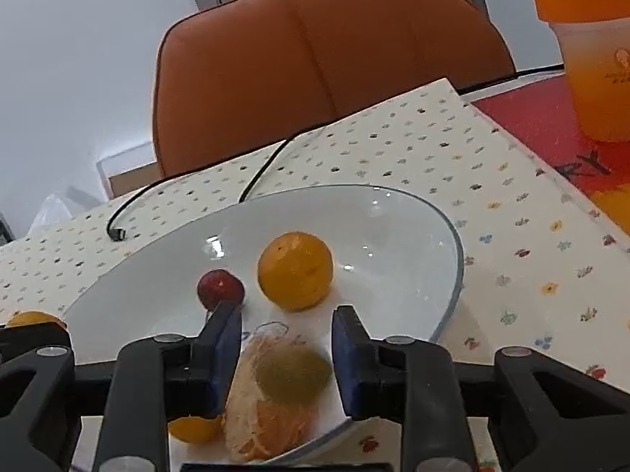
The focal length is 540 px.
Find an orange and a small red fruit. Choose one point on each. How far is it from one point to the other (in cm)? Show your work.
Orange: at (293, 268), depth ≈ 25.7 cm
Small red fruit: at (217, 281), depth ≈ 28.0 cm
Offset across the image ≈ 4.1 cm
Depth offset = 28.0 - 25.7 = 2.3 cm
Distance = sqrt(offset across the image^2 + depth offset^2) = sqrt(4.1^2 + 2.3^2) = 4.7 cm
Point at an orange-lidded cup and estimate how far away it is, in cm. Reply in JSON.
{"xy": [606, 17], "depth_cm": 27.8}
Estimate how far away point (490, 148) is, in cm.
37.2
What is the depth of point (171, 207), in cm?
48.7
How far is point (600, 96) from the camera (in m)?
0.32
